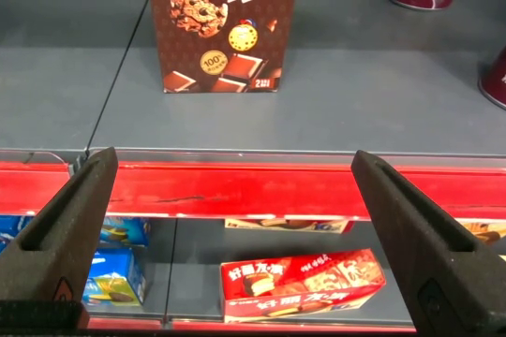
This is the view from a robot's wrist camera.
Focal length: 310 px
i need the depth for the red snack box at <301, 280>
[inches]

The red snack box at <301, 280> appears at a camera distance of 18.4 in.

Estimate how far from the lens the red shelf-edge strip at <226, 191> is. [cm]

The distance from the camera to the red shelf-edge strip at <226, 191> is 21.9 cm.

